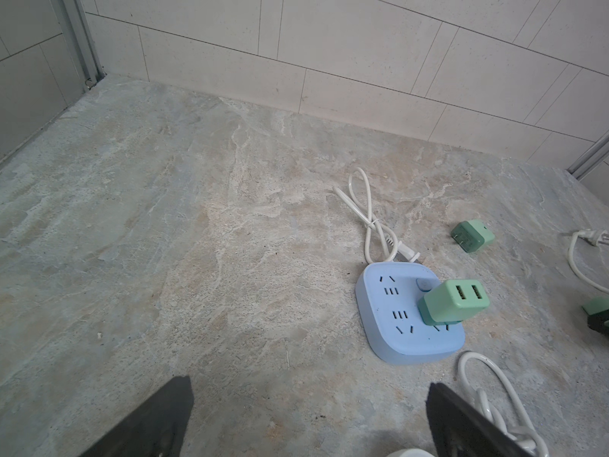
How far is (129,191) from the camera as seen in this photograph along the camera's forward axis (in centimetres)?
31.8

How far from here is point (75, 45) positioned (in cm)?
47.4

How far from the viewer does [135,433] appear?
0.059 metres

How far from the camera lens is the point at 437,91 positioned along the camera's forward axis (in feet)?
1.895

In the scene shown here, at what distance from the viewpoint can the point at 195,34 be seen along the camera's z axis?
0.491 meters

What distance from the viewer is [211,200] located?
1.107 feet

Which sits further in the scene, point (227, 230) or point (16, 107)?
point (16, 107)

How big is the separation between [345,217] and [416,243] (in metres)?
0.110

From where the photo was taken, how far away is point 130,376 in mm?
196

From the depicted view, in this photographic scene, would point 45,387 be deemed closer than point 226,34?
Yes

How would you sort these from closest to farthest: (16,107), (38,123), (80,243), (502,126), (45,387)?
(45,387) → (80,243) → (16,107) → (38,123) → (502,126)

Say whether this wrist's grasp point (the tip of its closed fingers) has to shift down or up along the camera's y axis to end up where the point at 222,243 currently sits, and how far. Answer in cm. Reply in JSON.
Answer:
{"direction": "up", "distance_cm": 3.9}

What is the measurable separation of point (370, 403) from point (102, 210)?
33.5 centimetres

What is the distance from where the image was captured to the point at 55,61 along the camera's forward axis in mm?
449

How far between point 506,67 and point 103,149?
758 mm

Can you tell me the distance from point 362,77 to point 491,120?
34.6 centimetres

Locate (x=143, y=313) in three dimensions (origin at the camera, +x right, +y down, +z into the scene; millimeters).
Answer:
(-144, 71, 228)

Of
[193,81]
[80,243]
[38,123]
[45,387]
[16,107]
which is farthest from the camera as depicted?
[193,81]

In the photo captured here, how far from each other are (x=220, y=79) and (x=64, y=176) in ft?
1.124

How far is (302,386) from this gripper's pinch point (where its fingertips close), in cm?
14.3

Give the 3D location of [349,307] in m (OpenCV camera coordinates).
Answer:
(0.049, 0.082, 0.274)

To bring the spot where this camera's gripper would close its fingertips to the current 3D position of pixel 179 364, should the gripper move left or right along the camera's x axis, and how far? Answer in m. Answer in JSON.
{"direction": "left", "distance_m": 0.104}

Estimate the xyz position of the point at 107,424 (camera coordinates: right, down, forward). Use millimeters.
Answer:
(-139, 128, 175)

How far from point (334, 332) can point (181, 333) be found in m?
0.142

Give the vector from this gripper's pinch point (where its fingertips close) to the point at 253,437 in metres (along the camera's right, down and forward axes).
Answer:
(-0.040, 0.092, 0.094)

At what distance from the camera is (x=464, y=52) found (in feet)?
1.735
